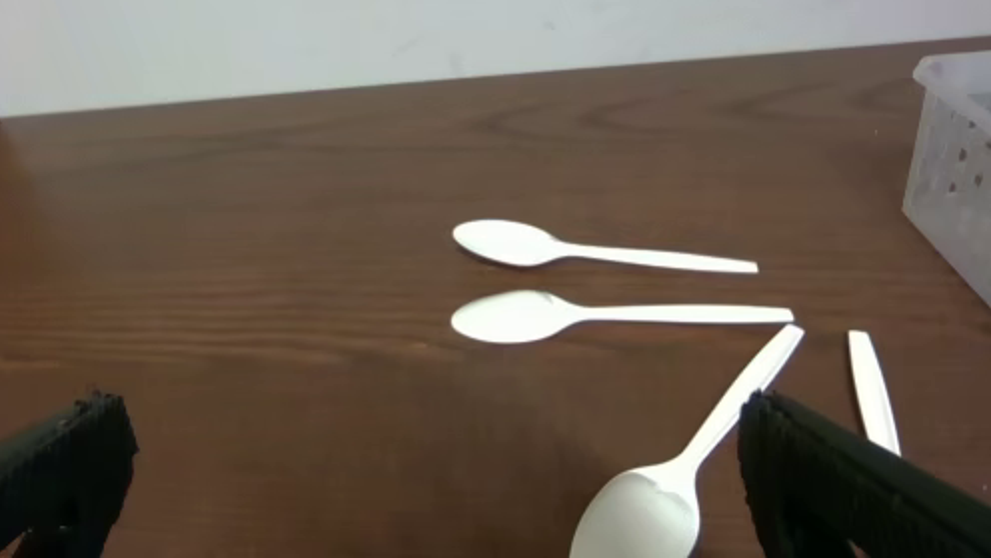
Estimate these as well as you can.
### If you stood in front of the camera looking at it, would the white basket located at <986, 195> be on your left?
Yes.

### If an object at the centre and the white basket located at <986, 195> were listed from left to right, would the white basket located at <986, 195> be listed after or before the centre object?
After.

